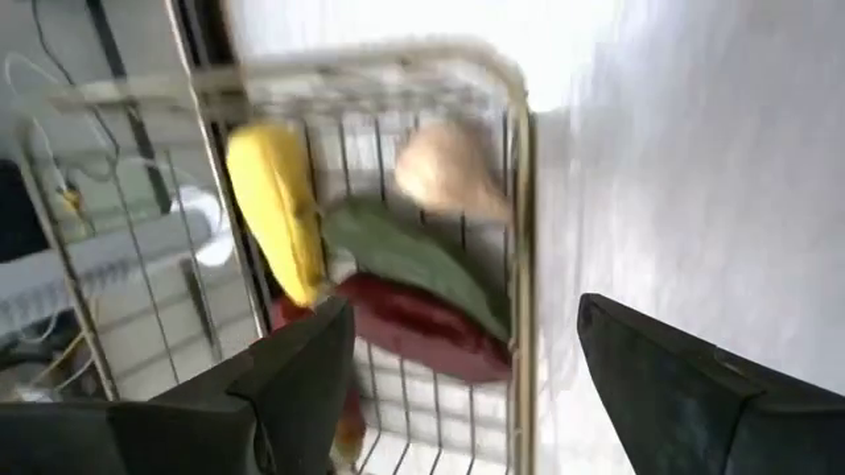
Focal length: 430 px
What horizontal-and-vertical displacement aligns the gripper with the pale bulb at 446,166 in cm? left 0.1 / up 1.8
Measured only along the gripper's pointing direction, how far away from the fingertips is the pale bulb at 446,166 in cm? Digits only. 11.6
